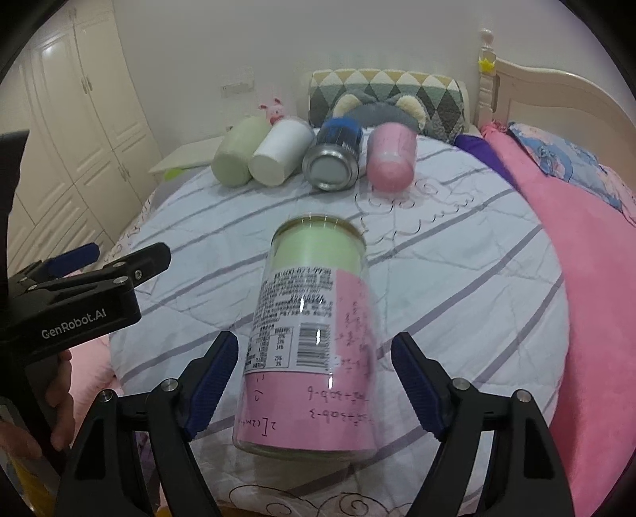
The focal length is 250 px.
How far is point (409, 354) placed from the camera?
0.294 feet

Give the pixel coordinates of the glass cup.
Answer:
(314, 338)

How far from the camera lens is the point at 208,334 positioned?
17.3cm

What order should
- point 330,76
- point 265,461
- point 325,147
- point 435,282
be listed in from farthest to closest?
point 330,76 > point 325,147 > point 435,282 > point 265,461

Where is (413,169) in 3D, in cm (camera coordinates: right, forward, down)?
(10.7, 22.9, -10.9)

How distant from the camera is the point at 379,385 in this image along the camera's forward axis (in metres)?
0.133

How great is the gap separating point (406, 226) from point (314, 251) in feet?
0.428

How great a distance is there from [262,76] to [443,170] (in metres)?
1.224

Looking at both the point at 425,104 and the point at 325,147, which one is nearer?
the point at 325,147

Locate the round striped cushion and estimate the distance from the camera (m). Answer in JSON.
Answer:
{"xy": [457, 278], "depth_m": 0.172}

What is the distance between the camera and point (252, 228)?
249 millimetres

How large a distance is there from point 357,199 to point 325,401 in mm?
220

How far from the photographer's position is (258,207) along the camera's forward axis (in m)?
0.272

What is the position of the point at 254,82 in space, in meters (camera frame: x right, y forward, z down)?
(-0.319, 1.017, -1.031)

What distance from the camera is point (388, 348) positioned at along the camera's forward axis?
0.149 metres

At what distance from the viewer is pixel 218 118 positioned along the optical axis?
4.133 ft

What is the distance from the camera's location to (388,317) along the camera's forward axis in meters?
0.163

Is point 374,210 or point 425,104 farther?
point 425,104

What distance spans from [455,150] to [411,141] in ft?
0.511
